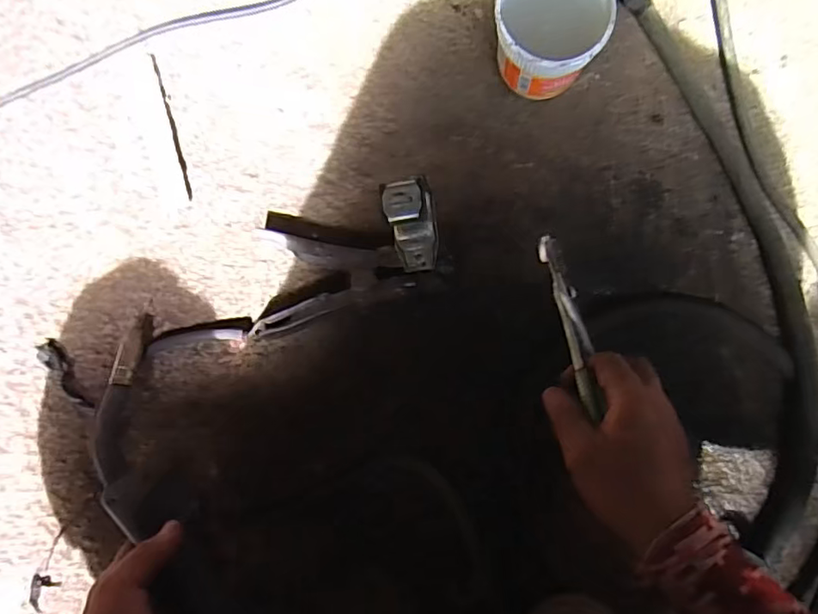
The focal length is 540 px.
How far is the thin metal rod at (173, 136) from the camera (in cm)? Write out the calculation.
Edge pixels: (153, 53), (192, 200)
Actual size ≈ 13.8 cm
Size in the image = √((192 - 153)² + (200 - 53)²) = 152 px
Distance = focal length × actual size / size in the image = 540 × 13.8 / 152 = 49.0 cm
